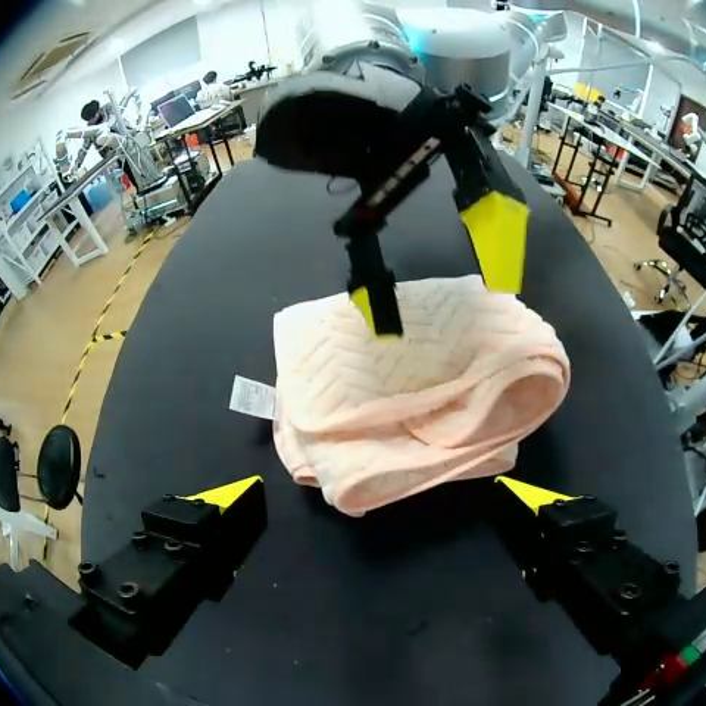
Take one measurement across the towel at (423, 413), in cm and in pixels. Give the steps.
True span ≈ 12.2 cm
Edge pixels: (394, 289), (441, 484)
Span in pixels = √((441 − 394)² + (484 − 289)²) = 201 px
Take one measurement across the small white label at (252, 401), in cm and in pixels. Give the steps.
True span ≈ 2.9 cm
Edge pixels: (249, 416), (258, 381)
Span in pixels = √((258 − 249)² + (416 − 381)²) = 36 px
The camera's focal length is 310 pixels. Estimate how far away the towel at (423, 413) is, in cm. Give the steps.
Depth = focal length × true span / span in pixels = 310 × 12.2 / 201 = 18.8 cm
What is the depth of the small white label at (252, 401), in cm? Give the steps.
Depth = focal length × true span / span in pixels = 310 × 2.9 / 36 = 25.0 cm
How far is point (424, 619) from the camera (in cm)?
16.8
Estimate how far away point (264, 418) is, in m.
0.255
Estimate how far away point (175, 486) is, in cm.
22.0
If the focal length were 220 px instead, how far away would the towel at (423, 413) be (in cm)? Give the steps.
Depth = focal length × true span / span in pixels = 220 × 12.2 / 201 = 13.4 cm
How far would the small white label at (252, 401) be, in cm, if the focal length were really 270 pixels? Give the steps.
Depth = focal length × true span / span in pixels = 270 × 2.9 / 36 = 21.8 cm
